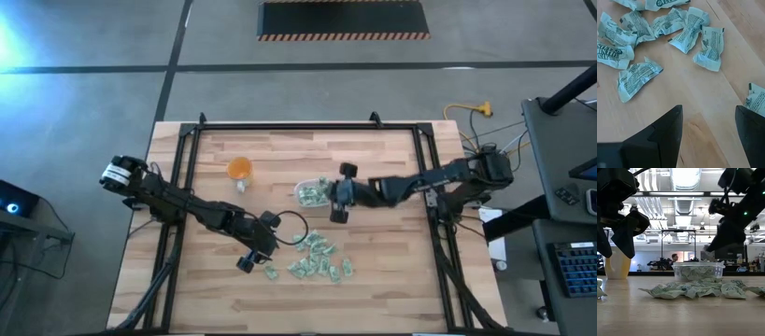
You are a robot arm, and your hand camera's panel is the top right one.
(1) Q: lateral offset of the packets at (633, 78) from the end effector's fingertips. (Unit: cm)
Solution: Should be 7.8 cm left.
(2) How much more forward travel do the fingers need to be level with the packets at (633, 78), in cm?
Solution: 6.0 cm forward.
